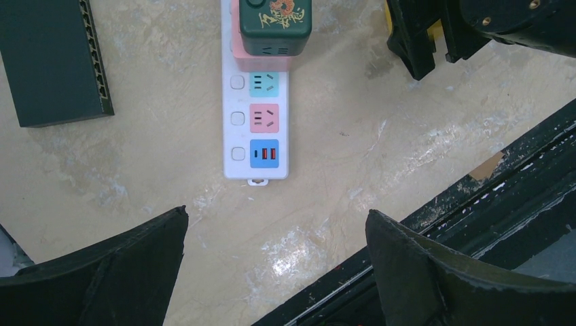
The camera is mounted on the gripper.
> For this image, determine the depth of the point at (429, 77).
375mm
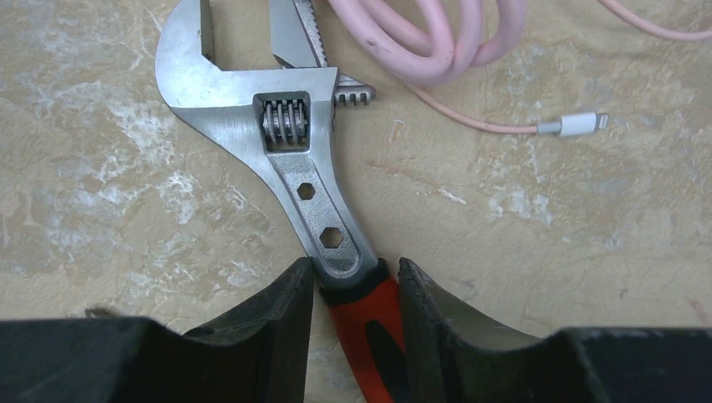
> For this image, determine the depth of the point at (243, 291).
156mm
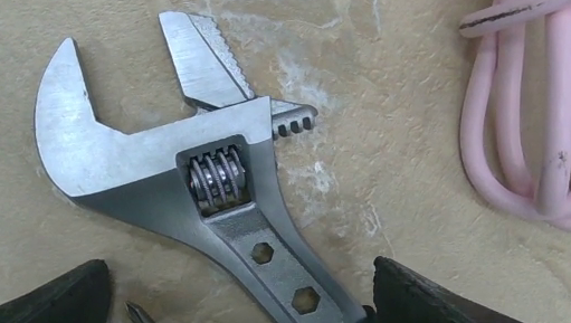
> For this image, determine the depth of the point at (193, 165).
140mm
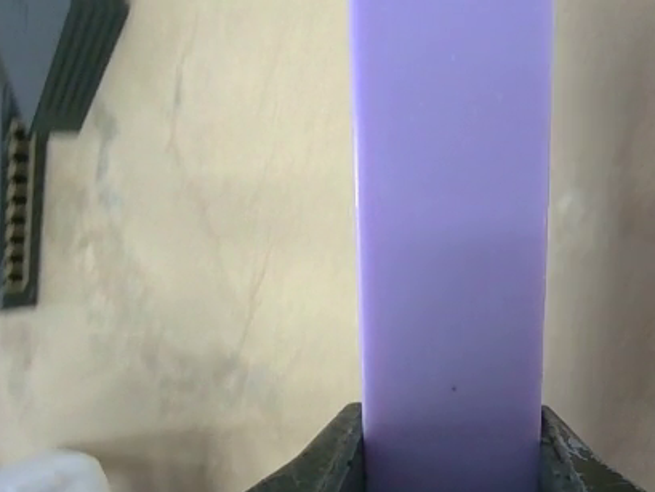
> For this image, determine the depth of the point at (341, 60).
238mm
